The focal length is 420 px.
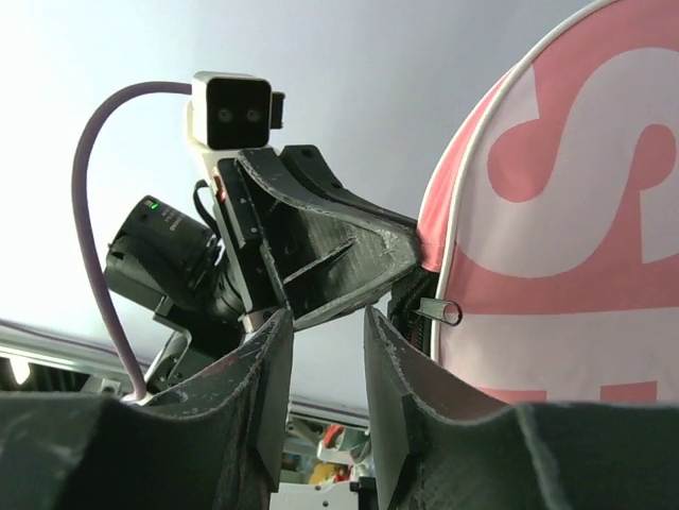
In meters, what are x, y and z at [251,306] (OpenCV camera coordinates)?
(-0.044, 0.024, 0.211)

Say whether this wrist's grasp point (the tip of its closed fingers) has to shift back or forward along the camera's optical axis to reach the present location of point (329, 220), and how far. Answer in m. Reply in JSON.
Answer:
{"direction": "forward", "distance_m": 0.042}

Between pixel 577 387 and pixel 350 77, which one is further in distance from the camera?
pixel 350 77

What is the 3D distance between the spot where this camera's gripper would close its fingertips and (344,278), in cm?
4.1

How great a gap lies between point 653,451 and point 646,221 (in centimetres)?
15.5

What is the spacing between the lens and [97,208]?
59.1 cm

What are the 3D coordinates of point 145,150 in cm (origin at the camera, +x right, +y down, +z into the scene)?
(-25.4, -14.2, 54.2)

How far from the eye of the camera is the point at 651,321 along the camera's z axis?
0.158 metres

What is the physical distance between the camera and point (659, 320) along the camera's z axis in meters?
0.158

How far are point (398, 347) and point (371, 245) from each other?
2.89 inches

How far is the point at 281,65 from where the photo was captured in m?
0.469

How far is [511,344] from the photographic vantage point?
15.8cm

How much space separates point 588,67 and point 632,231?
0.062m

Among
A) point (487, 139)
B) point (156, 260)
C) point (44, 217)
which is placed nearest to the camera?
point (487, 139)

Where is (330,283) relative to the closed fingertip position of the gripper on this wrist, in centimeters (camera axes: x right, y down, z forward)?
(-0.1, -0.9, 4.7)

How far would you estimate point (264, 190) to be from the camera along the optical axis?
0.720 ft

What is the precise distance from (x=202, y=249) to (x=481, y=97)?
36.9cm

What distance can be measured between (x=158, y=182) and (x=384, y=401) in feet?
1.832

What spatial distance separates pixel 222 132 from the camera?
0.242 meters

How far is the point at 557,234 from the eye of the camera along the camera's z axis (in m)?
0.154

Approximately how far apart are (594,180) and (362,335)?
612 millimetres

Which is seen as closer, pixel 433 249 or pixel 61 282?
pixel 433 249

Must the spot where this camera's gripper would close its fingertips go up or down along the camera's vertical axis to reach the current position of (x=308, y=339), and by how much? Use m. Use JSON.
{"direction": "down", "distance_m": 0.126}

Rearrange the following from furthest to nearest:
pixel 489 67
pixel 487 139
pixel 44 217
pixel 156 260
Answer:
1. pixel 44 217
2. pixel 489 67
3. pixel 156 260
4. pixel 487 139

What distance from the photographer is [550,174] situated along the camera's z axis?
0.495ft

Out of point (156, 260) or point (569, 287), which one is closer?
point (569, 287)

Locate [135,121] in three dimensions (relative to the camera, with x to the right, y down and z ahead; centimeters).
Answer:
(-25.9, -17.3, 52.3)
